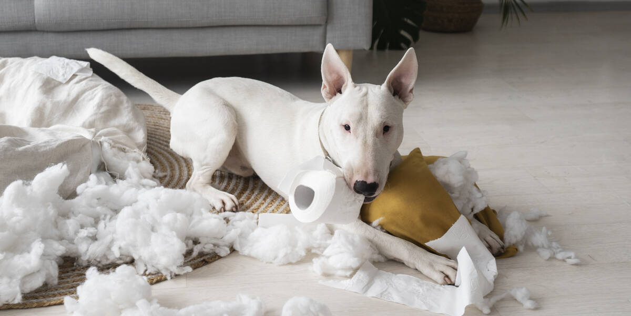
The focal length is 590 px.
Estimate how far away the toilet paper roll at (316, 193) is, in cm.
147.4
